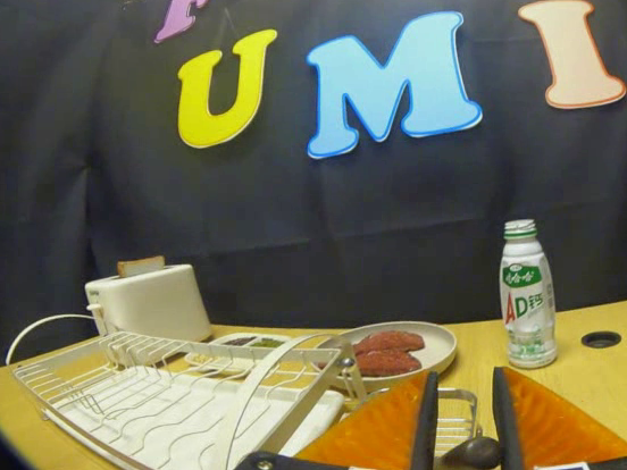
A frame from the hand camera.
Is the spot at x=546, y=244 more in the foreground than the white dish rack at x=182, y=399? Format: JSON
Answer: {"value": false}
Which is closer: the spot at x=233, y=318, the spot at x=526, y=182? Format: JSON
Answer: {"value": "spot at x=526, y=182"}
Range to the spot at x=554, y=52 in millimetres? Format: JSON
Answer: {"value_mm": 490}
The spot at x=591, y=185 from the white dish rack at x=182, y=399, distance in millimetres? Format: JSON
Answer: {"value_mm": 708}
Need the closer of the spot at x=235, y=261 and the spot at x=591, y=185 to the camera. Format: JSON
Answer: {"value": "spot at x=591, y=185"}
How far away does the spot at x=600, y=28 sit from the point where this was shot in millimetres? Format: JSON
Answer: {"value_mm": 446}
